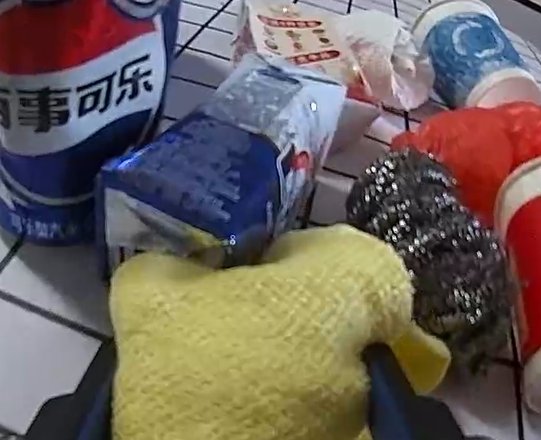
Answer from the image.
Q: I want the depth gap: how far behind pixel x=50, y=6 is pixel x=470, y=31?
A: 18 cm
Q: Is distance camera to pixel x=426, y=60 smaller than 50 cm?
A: yes
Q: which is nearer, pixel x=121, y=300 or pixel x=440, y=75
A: pixel x=121, y=300
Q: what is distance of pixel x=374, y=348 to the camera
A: 11 cm
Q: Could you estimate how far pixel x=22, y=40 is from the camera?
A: 11 cm
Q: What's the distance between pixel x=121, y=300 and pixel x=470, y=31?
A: 28 cm
